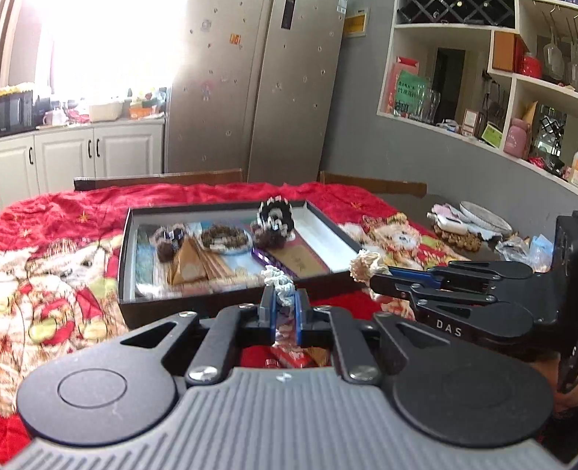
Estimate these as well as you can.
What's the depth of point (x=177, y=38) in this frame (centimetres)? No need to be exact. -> ~96cm.
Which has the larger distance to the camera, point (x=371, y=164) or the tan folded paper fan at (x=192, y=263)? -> Point (x=371, y=164).
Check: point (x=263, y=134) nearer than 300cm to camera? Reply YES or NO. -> YES.
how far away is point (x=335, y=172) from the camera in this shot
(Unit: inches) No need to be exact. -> ~65in.
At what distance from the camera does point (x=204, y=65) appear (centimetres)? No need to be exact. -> ~110cm.
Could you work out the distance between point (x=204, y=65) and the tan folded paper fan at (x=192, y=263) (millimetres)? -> ~1198mm.
